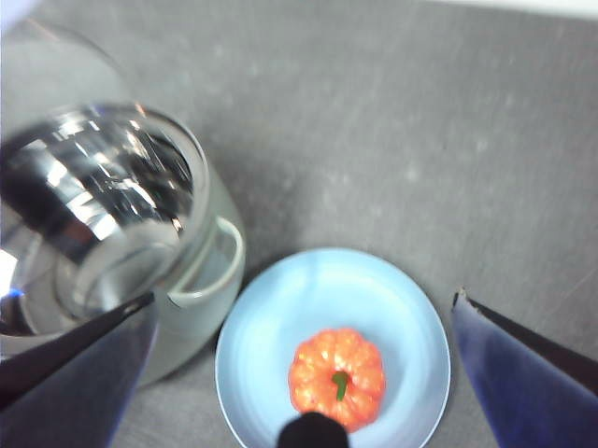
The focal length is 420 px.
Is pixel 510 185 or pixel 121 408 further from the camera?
pixel 510 185

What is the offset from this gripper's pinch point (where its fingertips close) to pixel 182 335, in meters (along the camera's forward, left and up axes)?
(0.208, 0.100, -0.065)

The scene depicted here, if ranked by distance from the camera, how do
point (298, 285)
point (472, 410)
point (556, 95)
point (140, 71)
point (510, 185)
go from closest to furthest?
point (472, 410)
point (298, 285)
point (510, 185)
point (556, 95)
point (140, 71)

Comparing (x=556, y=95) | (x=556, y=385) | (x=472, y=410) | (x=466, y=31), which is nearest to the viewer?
(x=556, y=385)

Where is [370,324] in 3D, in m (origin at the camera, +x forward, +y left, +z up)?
(0.393, -0.060, -0.095)

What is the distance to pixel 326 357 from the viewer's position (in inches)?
12.80

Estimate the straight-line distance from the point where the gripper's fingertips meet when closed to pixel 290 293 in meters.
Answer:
0.28

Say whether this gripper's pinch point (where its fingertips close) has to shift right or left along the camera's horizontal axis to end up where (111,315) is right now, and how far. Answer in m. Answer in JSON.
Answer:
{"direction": "left", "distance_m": 0.050}

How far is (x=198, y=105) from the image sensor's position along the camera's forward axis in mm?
590

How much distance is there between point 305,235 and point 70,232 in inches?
9.32

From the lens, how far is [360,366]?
320 millimetres

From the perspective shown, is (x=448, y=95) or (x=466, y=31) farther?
(x=466, y=31)

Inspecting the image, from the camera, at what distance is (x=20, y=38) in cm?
74.1

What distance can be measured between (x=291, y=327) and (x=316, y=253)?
0.07m

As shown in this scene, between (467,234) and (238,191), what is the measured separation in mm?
258

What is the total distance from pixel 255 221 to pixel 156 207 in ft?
0.35

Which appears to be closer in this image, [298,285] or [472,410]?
[472,410]

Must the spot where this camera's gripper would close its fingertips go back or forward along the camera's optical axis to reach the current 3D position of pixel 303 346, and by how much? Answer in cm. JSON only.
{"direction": "forward", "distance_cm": 20.2}

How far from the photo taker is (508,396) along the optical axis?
4.00 inches

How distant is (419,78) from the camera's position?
0.56m

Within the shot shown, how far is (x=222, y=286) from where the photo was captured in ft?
0.99

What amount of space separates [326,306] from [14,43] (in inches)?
29.12

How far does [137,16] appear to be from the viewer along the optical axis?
0.73 metres

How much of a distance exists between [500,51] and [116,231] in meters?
0.54

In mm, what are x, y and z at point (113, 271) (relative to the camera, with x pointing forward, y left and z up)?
(448, 204, -51)

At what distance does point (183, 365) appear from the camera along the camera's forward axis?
397 mm

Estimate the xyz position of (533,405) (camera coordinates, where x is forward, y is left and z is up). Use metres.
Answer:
(0.093, -0.050, -0.040)
